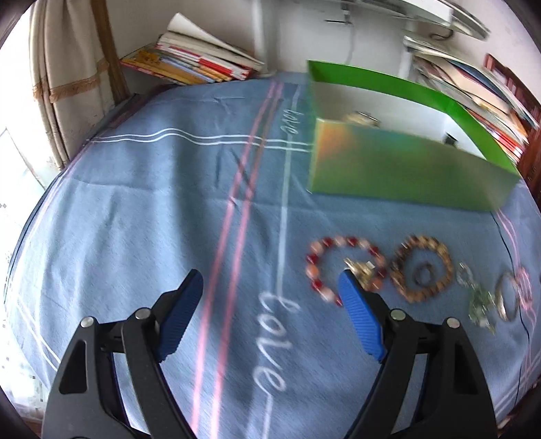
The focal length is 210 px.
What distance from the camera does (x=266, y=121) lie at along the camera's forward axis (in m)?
0.259

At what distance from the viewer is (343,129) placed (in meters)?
0.126

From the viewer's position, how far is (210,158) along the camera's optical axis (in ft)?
0.717

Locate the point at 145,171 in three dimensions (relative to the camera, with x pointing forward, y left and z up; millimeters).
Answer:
(212, 146, 55)

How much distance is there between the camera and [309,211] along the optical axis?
0.174 m

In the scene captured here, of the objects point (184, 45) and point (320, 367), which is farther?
point (184, 45)

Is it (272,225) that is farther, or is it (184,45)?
(184,45)

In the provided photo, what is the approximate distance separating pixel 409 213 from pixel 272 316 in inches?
5.99

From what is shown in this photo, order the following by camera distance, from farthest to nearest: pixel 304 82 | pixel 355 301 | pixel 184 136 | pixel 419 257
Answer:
pixel 304 82 → pixel 184 136 → pixel 419 257 → pixel 355 301

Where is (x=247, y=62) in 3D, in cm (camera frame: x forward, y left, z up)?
(33.5, 4.6, 31.1)

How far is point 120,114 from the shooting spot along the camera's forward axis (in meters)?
0.323

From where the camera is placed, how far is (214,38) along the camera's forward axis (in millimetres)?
271

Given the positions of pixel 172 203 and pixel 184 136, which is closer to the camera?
pixel 172 203

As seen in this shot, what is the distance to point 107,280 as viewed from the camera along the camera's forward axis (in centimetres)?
13.5

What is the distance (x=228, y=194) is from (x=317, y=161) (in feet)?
0.271

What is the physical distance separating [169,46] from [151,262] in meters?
0.377

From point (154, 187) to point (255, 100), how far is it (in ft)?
0.706

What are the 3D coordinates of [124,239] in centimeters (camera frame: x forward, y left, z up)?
(15.9, 13.3, -1.9)

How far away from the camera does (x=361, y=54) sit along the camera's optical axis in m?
0.377

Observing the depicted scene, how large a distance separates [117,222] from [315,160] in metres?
0.192

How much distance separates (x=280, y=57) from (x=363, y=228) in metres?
0.497

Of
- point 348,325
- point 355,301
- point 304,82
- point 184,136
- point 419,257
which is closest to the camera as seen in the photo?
point 355,301

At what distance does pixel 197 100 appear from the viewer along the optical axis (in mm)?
320
